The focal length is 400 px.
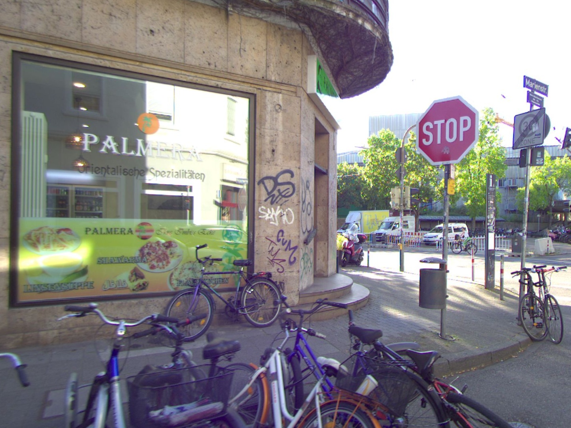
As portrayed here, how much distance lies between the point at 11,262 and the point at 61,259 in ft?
1.56

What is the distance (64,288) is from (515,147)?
703cm

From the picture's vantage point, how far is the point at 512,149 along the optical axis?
6.54 meters

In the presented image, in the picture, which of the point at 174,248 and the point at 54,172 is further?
the point at 54,172

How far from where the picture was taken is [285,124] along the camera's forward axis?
6.09 meters

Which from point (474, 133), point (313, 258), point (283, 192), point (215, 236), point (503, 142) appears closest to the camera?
point (474, 133)

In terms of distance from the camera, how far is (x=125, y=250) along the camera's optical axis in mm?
5238

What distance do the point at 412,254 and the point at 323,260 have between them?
13.8 m

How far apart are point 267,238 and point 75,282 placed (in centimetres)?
247

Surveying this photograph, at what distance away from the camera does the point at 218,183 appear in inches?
413

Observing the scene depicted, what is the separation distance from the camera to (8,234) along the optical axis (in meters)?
4.71

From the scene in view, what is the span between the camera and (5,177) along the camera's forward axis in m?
4.76

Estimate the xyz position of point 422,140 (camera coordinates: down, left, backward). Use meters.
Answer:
(-1.02, -1.97, -5.55)

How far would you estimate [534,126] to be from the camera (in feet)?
20.2

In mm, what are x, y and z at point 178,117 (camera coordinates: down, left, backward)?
(-1623, 1849, -7169)

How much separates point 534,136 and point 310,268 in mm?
4279

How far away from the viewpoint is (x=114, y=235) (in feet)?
17.0

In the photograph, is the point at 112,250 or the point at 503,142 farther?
the point at 503,142

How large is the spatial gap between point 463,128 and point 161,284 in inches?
177

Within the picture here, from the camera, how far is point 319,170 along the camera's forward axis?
8253 millimetres

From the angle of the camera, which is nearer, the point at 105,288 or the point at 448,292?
the point at 105,288

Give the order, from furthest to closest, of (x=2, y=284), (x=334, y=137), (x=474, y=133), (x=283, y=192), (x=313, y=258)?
(x=334, y=137) → (x=313, y=258) → (x=283, y=192) → (x=474, y=133) → (x=2, y=284)

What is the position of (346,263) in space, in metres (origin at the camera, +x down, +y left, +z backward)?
(1.82, -2.34, -14.87)
